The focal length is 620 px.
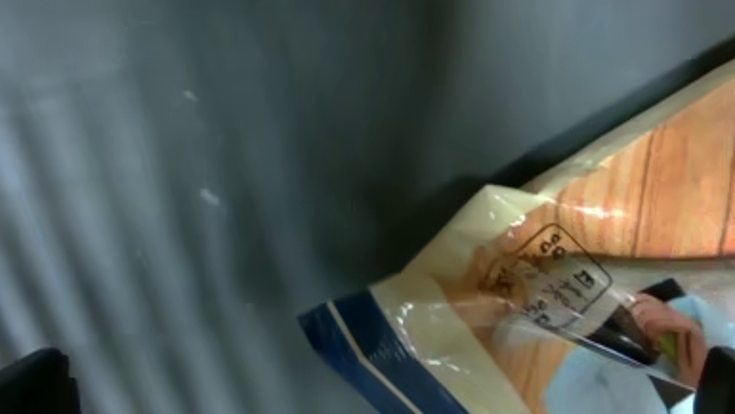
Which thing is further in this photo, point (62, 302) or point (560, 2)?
point (62, 302)

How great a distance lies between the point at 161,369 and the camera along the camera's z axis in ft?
0.501

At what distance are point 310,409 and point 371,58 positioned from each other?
8.9 cm

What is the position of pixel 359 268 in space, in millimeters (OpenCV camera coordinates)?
(-2, 14, 143)

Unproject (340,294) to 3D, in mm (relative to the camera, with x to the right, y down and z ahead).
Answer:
(-6, 20, 145)

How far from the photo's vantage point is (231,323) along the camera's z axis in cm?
14.8

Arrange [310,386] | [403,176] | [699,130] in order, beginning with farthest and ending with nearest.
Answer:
1. [310,386]
2. [403,176]
3. [699,130]

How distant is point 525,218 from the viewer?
0.117 meters

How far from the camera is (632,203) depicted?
0.379ft

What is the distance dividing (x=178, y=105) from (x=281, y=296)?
0.049 m

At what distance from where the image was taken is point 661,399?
10.9cm

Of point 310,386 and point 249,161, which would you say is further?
point 310,386

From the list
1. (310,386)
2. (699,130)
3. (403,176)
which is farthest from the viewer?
(310,386)

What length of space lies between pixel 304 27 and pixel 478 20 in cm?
3.5

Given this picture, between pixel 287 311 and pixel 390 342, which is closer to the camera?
pixel 390 342

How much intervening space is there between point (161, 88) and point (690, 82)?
11.0 cm

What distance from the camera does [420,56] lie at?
123mm

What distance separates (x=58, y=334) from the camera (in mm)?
147

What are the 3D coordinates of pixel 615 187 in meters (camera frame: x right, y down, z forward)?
(0.047, -0.004, 0.116)

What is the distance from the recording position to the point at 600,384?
0.110 meters

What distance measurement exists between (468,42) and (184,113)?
6.0cm

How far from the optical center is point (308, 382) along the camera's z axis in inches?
6.11
